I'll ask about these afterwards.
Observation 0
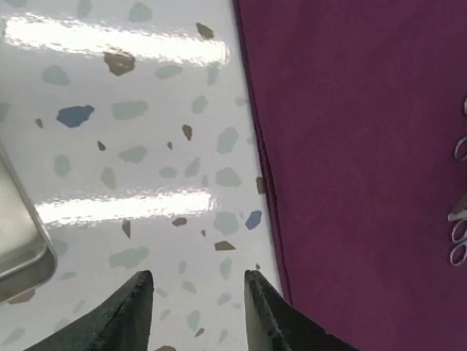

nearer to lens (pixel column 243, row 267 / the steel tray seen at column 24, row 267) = steel tray seen at column 24, row 267
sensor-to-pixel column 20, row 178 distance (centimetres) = 21.5
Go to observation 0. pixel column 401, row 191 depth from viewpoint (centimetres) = 38.6
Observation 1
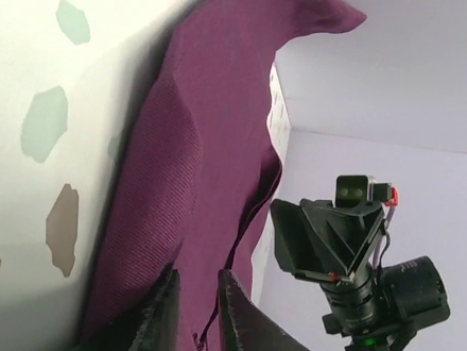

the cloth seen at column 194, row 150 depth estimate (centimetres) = 12.1
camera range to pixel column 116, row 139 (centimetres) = 10.5
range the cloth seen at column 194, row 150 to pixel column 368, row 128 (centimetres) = 57.4
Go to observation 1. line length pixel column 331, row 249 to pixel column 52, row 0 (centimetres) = 34.1
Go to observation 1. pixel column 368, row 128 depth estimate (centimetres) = 64.8
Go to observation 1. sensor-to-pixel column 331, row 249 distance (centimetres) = 37.5
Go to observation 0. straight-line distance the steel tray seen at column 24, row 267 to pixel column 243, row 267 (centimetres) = 15.3
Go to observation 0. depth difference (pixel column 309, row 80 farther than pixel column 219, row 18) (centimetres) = 4.2
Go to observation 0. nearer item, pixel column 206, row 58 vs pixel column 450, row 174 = pixel column 206, row 58
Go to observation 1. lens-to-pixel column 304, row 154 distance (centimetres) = 79.2
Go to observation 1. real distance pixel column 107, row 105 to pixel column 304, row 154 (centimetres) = 71.3
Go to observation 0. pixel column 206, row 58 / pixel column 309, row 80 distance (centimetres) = 8.1
